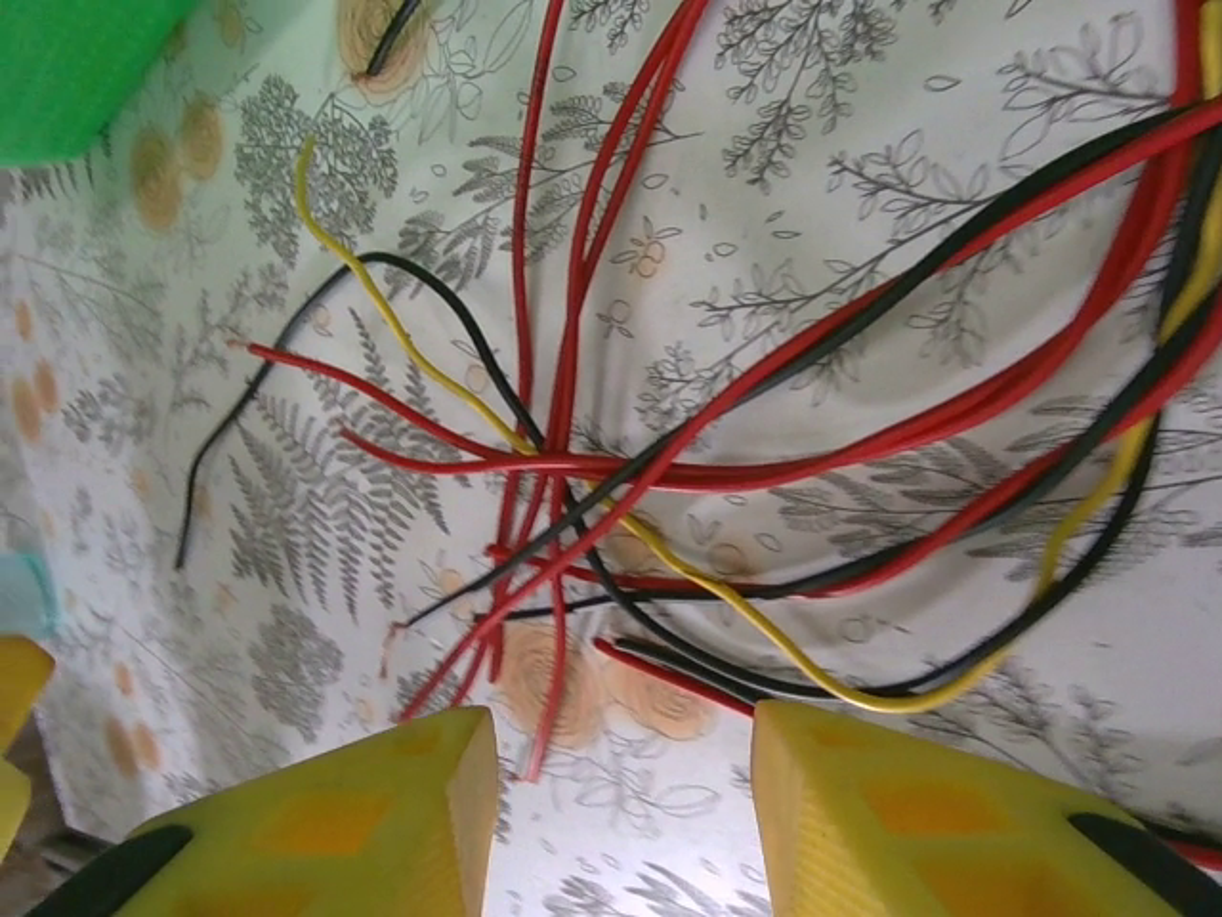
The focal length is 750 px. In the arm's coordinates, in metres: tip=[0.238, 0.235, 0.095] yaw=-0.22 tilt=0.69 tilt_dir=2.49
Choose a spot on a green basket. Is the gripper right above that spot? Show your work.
Green basket: at (73, 56)
Going straight down, the gripper lands at: (840, 580)
Error right in the image: about -0.248 m
Error up in the image: about 0.142 m
Image right, in the arm's axes = (cos(yaw), sin(yaw)) = (cos(-0.22), sin(-0.22)) = (0.976, -0.218)
Image up, in the arm's axes = (-sin(yaw), cos(yaw)) = (0.218, 0.976)
Move = error right * image right + error up * image up = -0.248 * (0.976, -0.218) + 0.142 * (0.218, 0.976) = (-0.211, 0.193) m
Goal = tip + move = (0.238, 0.235) + (-0.211, 0.193) = (0.027, 0.428) m
Distance to move = sqrt((-0.211)^2 + 0.193^2) = 0.286 m
Lined up (within 0.02 m)? 0.286 >= 0.02, so no
